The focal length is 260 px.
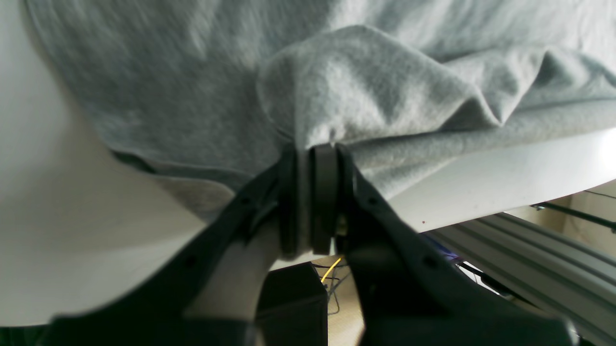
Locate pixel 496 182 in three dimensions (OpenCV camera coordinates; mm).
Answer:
(161, 6, 228)

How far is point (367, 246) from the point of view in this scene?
8.2cm

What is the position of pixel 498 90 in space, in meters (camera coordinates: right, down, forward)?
(0.122, -0.056, 0.171)

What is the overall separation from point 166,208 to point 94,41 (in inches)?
3.39

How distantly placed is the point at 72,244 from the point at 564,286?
1.285 ft

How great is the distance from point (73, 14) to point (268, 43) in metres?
0.086

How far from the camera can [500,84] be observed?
0.561 ft

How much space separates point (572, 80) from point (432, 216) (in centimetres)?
14.6

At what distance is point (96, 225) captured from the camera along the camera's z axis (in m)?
0.137

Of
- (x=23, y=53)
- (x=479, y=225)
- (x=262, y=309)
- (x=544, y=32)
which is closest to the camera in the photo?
(x=23, y=53)

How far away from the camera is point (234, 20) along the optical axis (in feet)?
0.434

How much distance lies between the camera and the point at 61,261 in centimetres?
13.6

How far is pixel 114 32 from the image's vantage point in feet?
0.391

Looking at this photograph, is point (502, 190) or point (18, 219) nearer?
point (18, 219)

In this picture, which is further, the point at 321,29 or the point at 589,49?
the point at 589,49

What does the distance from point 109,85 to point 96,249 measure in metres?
0.087

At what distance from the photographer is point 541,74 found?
190 mm

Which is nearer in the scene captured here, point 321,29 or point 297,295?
point 321,29

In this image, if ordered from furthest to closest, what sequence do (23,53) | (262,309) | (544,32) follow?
(262,309) > (544,32) > (23,53)

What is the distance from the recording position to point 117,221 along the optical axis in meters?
0.139

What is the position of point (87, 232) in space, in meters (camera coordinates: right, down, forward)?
(-0.119, 0.030, 0.137)

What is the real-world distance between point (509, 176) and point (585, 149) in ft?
0.364

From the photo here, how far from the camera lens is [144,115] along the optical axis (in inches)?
5.18
